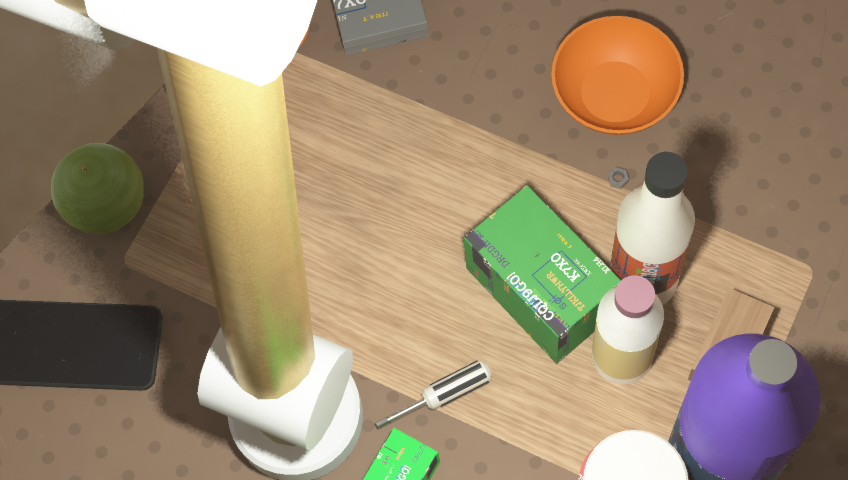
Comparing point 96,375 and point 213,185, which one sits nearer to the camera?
point 213,185

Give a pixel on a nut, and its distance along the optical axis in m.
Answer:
(620, 173), 1.350 m

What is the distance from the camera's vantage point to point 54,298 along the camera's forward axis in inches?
52.95

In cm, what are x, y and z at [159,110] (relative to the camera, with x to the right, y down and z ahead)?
(-24.6, -12.0, 140.7)

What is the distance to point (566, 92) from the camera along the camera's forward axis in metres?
1.369

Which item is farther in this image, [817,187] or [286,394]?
[817,187]

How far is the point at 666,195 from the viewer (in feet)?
3.637

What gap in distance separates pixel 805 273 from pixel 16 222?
942 millimetres

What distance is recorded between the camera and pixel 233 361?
110.5 cm

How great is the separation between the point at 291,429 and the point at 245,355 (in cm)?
9.1

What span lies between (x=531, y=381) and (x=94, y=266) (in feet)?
1.323

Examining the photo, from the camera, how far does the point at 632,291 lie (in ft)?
3.764

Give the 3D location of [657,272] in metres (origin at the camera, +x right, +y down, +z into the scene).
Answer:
(0.188, 0.026, 1.219)

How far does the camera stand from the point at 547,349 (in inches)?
50.53

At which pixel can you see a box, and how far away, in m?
(539,272), 1.244 m

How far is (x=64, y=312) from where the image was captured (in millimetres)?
1331

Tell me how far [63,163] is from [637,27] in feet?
1.723

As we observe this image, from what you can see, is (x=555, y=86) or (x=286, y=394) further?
(x=555, y=86)

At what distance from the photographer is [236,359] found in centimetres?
109.1
